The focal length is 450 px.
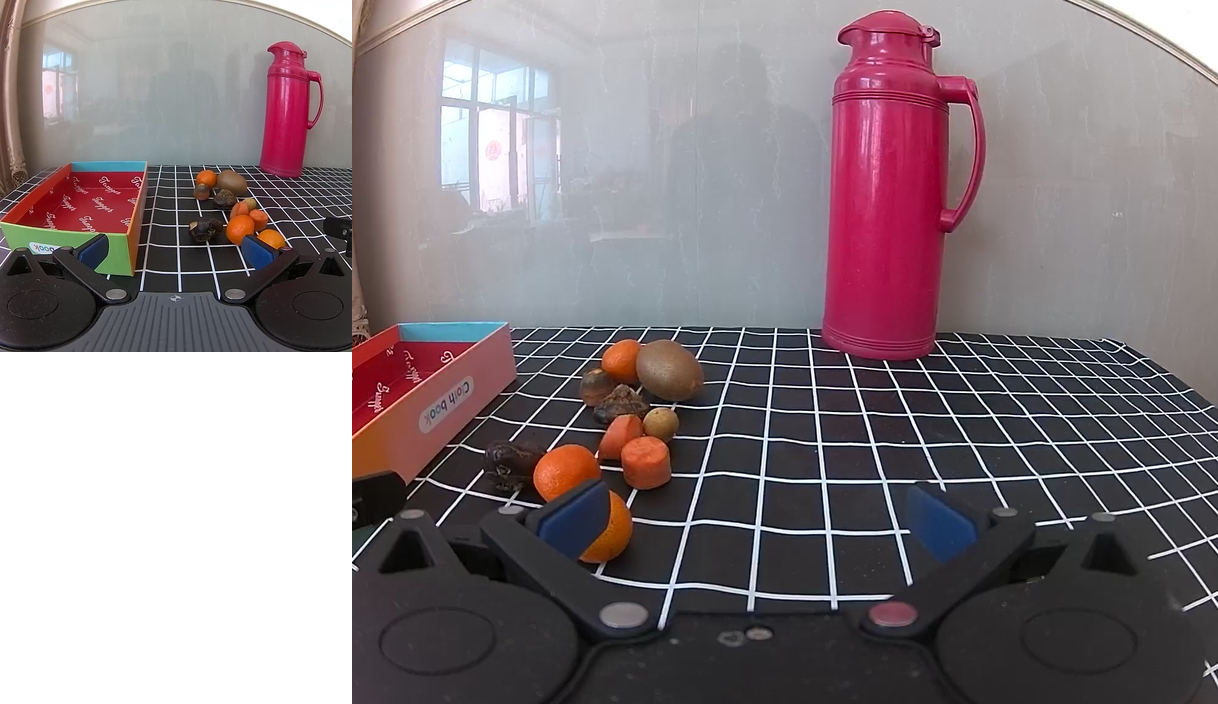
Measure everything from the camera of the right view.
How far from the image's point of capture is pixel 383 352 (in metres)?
0.35

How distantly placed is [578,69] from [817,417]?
1.754 feet

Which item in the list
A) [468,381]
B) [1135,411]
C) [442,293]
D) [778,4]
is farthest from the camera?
[442,293]

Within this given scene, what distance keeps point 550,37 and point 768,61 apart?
0.31 metres

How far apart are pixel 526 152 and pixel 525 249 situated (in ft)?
0.46

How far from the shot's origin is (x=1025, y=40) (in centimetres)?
45.8

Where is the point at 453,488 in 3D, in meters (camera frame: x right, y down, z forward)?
(-0.220, 0.088, 0.235)

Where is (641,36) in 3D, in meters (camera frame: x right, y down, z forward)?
(-0.177, -0.411, 0.466)

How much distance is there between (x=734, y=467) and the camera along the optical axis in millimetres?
291

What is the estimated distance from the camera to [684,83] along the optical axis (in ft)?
1.62

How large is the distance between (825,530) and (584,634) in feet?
0.66

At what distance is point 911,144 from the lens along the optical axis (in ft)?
1.35

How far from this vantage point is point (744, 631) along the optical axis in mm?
52

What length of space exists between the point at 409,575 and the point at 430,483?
0.876ft

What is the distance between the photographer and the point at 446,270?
56.1 centimetres

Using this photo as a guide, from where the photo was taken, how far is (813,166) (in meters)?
0.53

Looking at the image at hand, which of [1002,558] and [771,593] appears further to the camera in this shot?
[771,593]

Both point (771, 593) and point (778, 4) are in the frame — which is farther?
point (778, 4)

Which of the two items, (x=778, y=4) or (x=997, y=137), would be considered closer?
(x=778, y=4)

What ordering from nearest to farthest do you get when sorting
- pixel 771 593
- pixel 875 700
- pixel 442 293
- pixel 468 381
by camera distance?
pixel 875 700 → pixel 771 593 → pixel 468 381 → pixel 442 293

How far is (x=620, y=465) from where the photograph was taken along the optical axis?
0.28 metres

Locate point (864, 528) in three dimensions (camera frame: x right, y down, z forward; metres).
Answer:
(0.045, 0.098, 0.239)

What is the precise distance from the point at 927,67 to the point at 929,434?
0.37 metres
